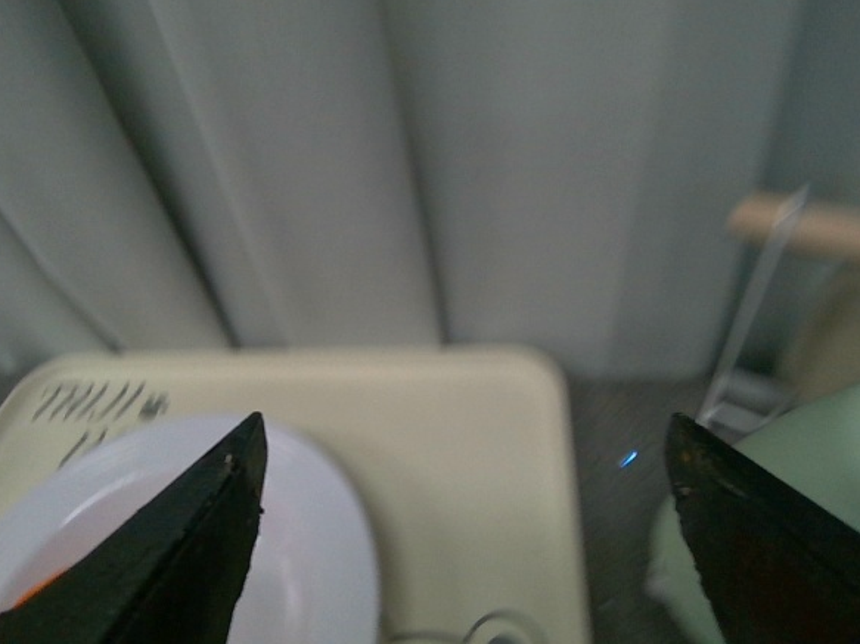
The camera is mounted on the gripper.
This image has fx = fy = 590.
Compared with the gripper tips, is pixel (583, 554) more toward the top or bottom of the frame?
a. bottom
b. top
a

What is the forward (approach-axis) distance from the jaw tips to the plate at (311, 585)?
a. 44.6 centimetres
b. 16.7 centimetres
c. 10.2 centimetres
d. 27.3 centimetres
c

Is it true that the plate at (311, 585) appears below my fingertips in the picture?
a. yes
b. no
a

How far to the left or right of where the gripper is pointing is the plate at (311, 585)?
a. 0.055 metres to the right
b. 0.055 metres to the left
b

